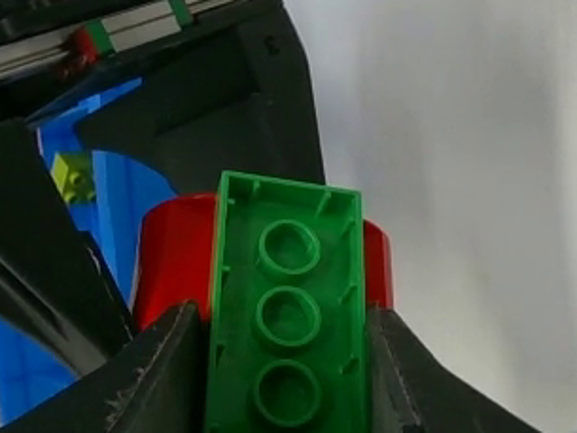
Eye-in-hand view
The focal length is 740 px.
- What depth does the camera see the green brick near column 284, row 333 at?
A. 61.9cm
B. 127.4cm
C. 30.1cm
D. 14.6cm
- D.
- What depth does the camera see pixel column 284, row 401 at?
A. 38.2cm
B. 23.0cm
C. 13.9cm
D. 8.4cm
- C.
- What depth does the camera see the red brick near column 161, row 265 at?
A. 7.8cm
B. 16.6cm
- B.
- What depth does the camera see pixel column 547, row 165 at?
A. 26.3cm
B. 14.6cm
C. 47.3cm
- A.
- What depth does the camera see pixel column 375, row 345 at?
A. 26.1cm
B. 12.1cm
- B.
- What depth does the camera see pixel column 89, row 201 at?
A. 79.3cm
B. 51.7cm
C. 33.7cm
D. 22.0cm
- B.
